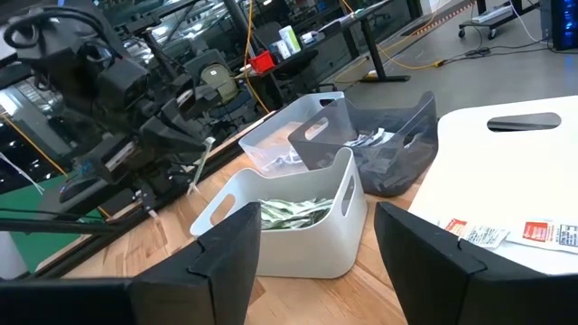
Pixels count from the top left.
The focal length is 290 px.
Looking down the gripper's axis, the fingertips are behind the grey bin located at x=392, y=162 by 240 mm.
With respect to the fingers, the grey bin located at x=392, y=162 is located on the right.
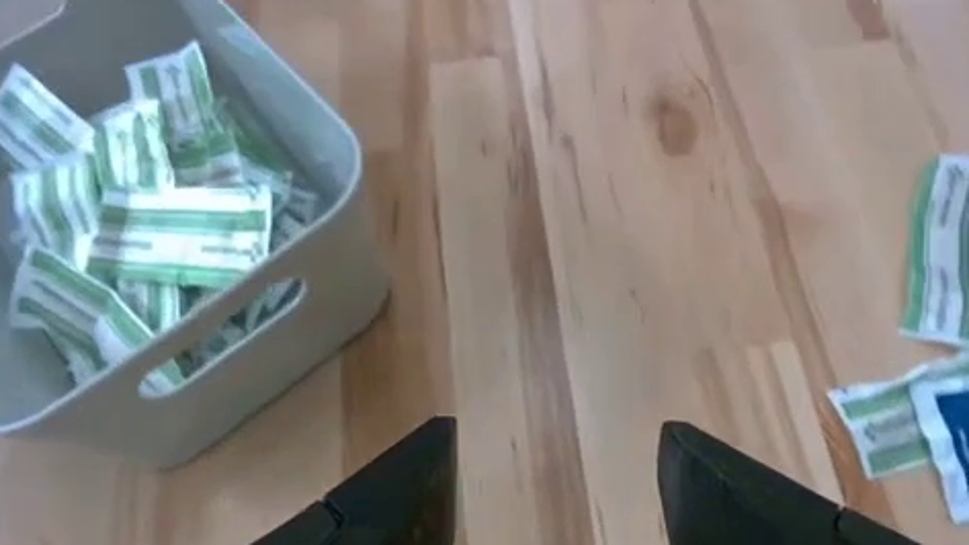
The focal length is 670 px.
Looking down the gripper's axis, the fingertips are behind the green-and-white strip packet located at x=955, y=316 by 144 mm.
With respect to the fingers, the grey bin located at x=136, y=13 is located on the left.
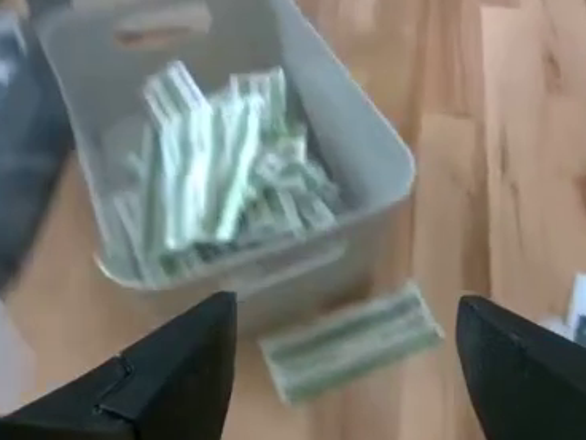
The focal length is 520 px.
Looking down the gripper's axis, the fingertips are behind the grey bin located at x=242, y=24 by 258 mm.
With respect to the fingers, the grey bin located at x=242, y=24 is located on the left.
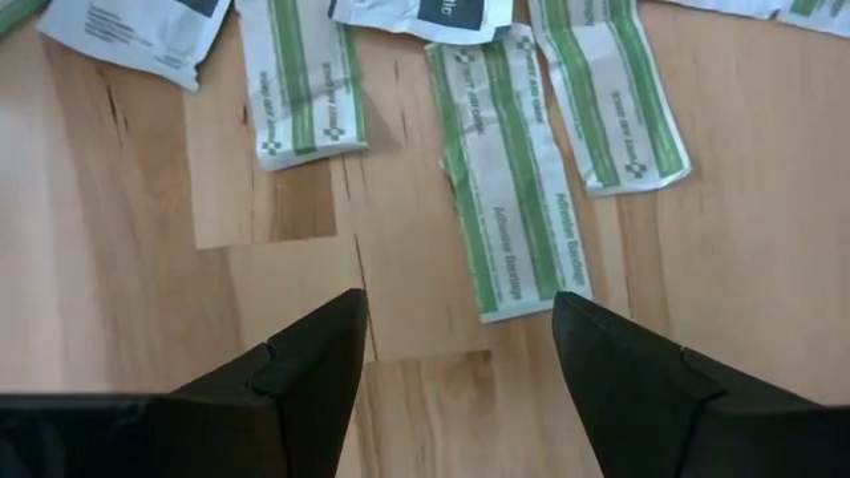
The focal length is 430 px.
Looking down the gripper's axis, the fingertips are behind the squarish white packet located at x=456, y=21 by 52 mm.
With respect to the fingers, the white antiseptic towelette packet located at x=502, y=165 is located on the right.
